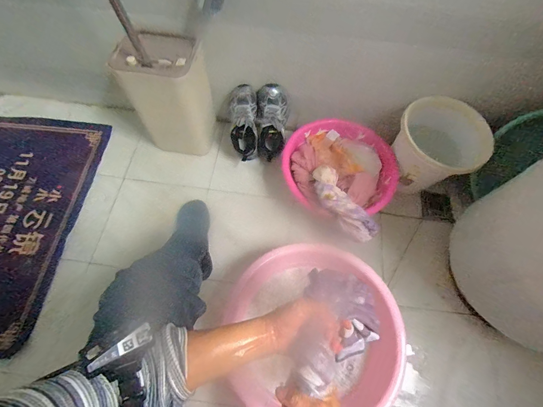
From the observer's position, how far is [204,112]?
0.90 meters

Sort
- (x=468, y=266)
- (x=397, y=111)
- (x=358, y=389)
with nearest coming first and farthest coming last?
(x=358, y=389) → (x=468, y=266) → (x=397, y=111)

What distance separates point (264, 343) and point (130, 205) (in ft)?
2.35

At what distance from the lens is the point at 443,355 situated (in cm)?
79.0

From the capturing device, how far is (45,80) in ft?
3.58

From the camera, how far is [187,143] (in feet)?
3.22

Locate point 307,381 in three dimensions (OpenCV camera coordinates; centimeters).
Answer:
(4.7, 23.1, 35.6)

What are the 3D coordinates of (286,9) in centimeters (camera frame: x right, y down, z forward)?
(3.9, -51.7, 72.7)

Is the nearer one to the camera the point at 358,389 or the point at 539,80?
the point at 358,389

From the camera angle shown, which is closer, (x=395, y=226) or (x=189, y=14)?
(x=189, y=14)

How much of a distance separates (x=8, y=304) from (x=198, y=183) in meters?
0.64

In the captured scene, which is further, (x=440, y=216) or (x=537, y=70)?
(x=440, y=216)

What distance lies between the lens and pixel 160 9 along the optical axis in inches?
27.23

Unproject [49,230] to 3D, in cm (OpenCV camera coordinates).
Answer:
(-70.3, 8.7, 86.4)

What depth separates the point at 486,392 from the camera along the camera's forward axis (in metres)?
0.74

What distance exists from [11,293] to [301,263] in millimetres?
850

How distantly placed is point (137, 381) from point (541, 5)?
1120 mm

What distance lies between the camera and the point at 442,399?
74.4 centimetres

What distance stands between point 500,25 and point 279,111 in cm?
61.7

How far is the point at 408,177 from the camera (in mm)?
846

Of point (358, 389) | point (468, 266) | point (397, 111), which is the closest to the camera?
point (358, 389)

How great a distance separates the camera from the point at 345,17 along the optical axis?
761 millimetres

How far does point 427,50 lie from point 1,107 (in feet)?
4.96
